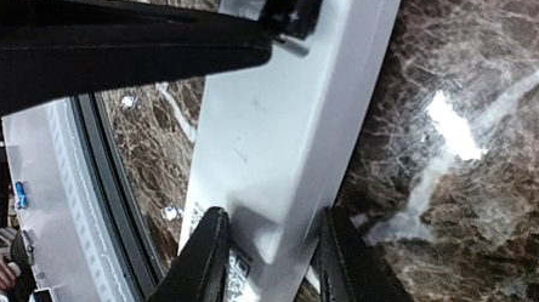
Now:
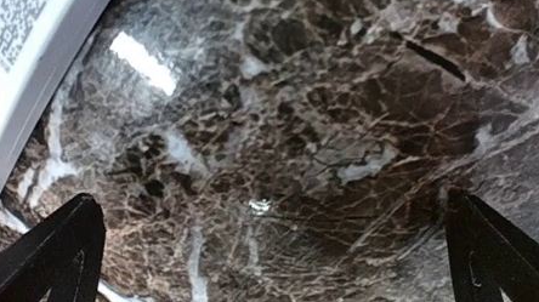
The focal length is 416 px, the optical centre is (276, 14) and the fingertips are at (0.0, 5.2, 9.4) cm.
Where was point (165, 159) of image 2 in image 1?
out of view
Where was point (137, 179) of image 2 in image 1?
[523, 274]
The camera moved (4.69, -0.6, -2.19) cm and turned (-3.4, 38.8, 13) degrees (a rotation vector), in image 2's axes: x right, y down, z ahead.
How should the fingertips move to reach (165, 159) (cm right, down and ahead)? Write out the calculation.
In image 1: out of view, so can't triangulate
Depth by eye ≈ 10.3 cm
Right of the camera ≈ -2.9 cm
Down from the camera ≈ 3.8 cm
Offset = (right, down, depth) - fingertips = (-2.9, 3.8, 10.3) - (0.0, 5.2, 9.4) = (-2.9, -1.4, 0.9) cm
Would closing now pinch that exact spot? maybe
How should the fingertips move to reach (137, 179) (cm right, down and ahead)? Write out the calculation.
In image 1: (523, 274)
Lens distortion: too large to triangulate
Depth by eye ≈ 10.5 cm
Right of the camera ≈ -3.8 cm
Down from the camera ≈ 4.6 cm
Offset = (right, down, depth) - fingertips = (-3.8, 4.6, 10.5) - (0.0, 5.2, 9.4) = (-3.8, -0.6, 1.1) cm
Would closing now pinch that exact spot? maybe
